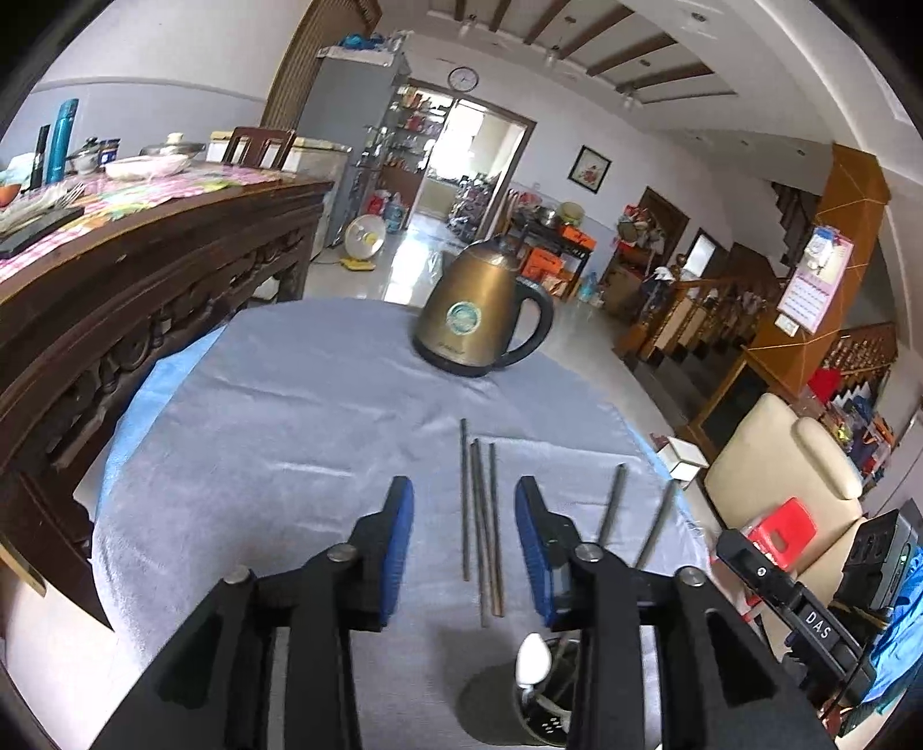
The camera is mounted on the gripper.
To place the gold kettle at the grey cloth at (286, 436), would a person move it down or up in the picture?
down
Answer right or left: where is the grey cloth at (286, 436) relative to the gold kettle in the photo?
left
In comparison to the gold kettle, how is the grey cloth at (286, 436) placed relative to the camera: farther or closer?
closer
